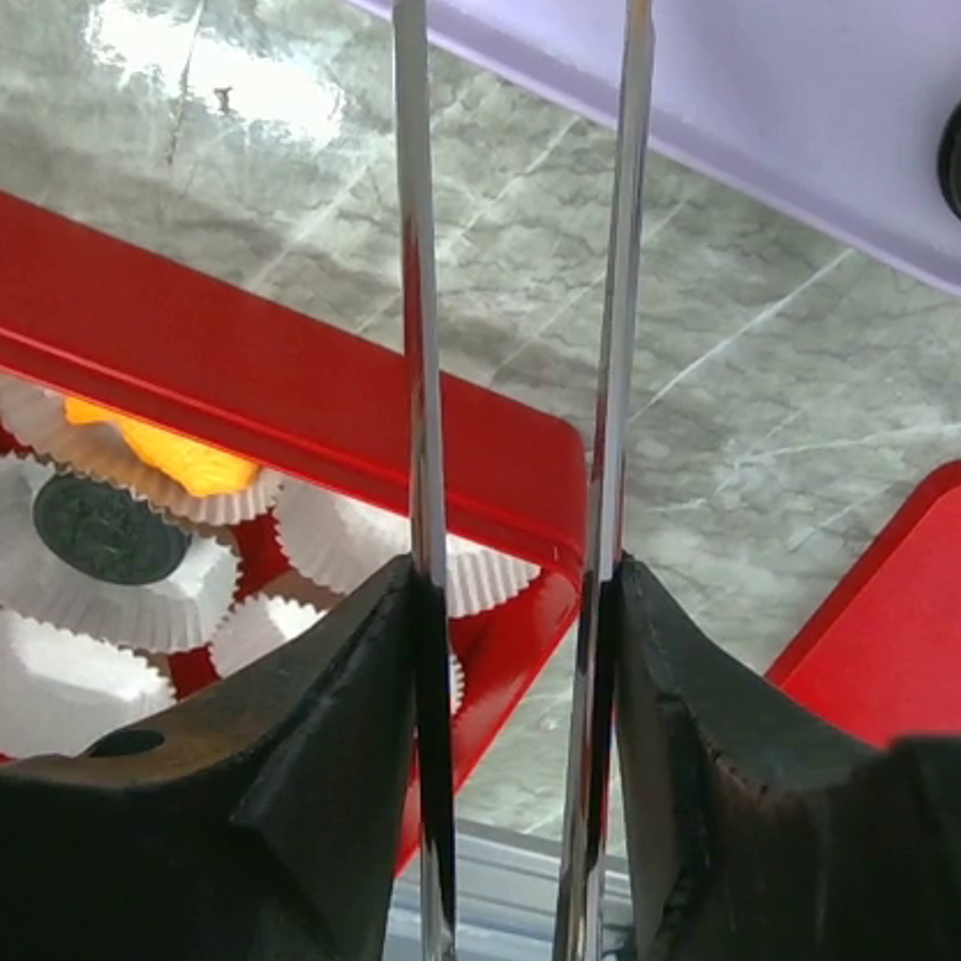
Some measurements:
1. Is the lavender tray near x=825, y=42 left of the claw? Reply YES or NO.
NO
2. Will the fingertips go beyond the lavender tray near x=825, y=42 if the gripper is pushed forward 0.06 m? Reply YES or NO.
NO
